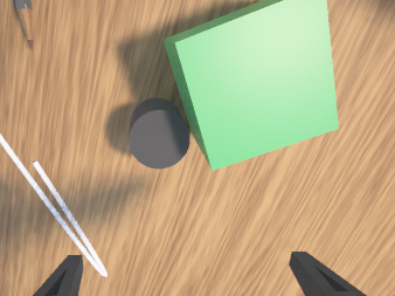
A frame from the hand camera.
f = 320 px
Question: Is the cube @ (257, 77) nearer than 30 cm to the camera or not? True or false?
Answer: true

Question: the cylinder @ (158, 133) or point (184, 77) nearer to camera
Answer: Point (184, 77) is in front.

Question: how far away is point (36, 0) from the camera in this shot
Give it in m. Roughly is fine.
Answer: Estimated at 0.15 m.

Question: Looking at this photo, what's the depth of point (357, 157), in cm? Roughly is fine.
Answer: About 22 cm.

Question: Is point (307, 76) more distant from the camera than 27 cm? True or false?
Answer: false

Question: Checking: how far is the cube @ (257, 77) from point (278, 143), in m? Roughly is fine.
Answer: Best guess: 0.03 m.

